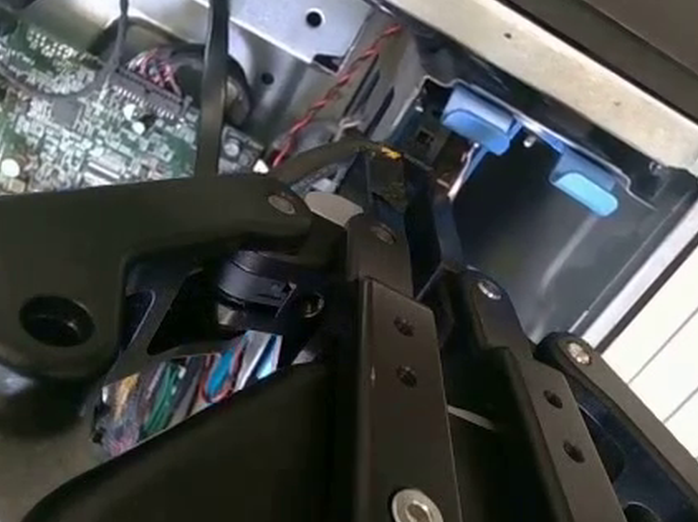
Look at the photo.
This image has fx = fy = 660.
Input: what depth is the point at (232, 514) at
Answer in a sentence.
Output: In camera coordinates, the point at (232, 514) has a depth of 0.066 m.
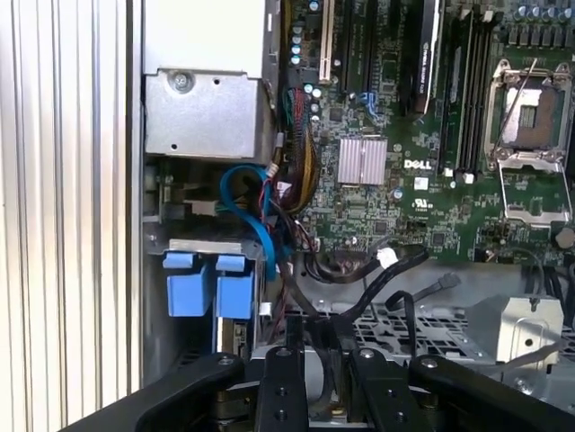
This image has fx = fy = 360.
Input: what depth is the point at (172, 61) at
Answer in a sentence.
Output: In camera coordinates, the point at (172, 61) has a depth of 0.192 m.
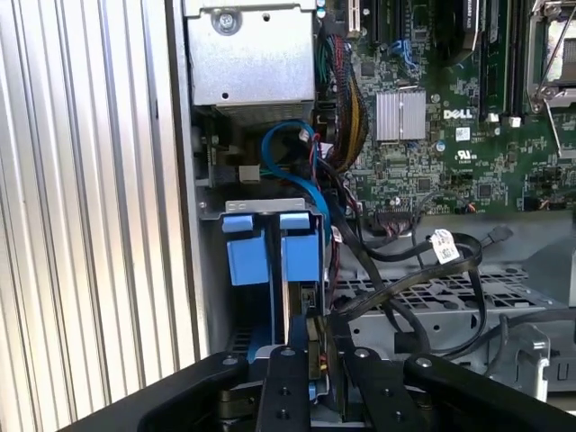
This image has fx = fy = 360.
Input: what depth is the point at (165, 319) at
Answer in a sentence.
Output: In camera coordinates, the point at (165, 319) has a depth of 0.372 m.
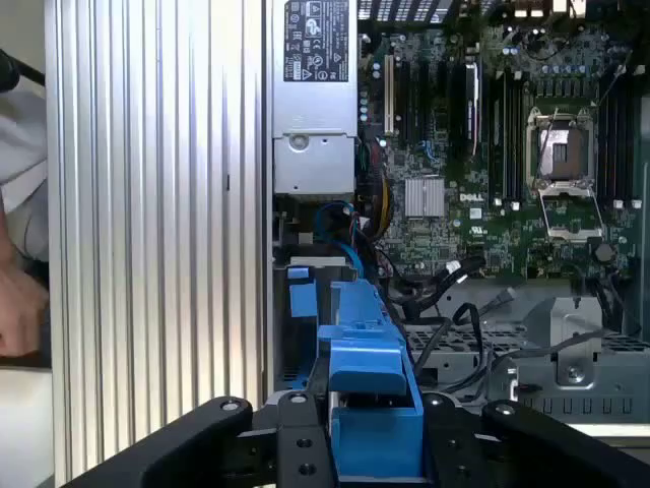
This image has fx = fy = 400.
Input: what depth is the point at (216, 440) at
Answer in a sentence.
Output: In camera coordinates, the point at (216, 440) has a depth of 0.100 m.
